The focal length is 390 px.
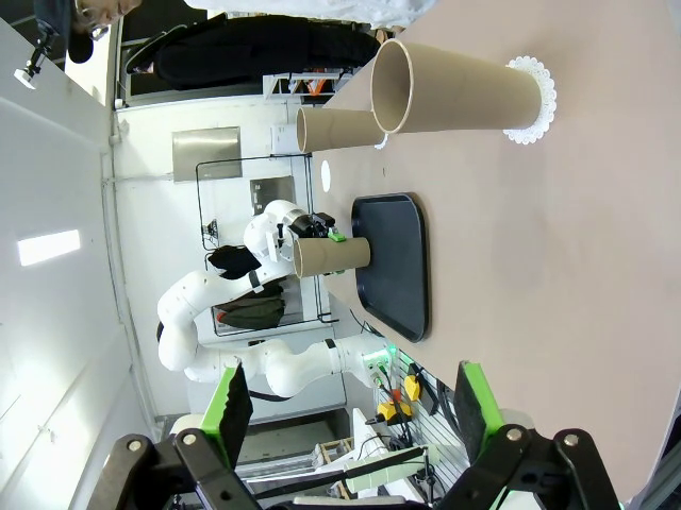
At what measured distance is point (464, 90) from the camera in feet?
0.952

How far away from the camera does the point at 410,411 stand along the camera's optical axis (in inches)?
42.96

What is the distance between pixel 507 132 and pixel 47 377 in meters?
2.826

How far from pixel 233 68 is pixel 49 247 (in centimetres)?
188.3

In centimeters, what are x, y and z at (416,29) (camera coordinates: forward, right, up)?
(52.2, 11.7, 38.2)

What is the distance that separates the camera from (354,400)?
443.0 centimetres

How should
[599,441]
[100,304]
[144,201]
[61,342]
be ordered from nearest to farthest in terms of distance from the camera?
[599,441] < [61,342] < [100,304] < [144,201]

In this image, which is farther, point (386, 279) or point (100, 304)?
point (100, 304)

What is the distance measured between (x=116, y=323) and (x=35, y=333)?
1795mm

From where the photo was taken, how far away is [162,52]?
2004mm

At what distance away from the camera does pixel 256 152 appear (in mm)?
4409

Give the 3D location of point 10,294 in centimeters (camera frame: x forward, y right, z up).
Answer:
(168.4, -198.8, -15.0)

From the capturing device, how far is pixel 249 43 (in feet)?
6.755

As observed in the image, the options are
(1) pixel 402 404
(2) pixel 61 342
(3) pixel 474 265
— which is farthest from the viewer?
(2) pixel 61 342

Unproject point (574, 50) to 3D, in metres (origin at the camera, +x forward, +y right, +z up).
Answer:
(0.272, 0.215, 0.205)

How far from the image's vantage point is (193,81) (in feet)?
7.385

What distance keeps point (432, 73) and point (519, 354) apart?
328 millimetres

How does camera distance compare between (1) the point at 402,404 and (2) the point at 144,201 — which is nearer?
(1) the point at 402,404

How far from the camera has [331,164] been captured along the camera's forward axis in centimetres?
107.3

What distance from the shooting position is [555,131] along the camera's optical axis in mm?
322

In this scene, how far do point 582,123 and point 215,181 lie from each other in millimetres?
4462

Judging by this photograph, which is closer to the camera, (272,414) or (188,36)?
(188,36)

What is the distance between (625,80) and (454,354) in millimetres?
446
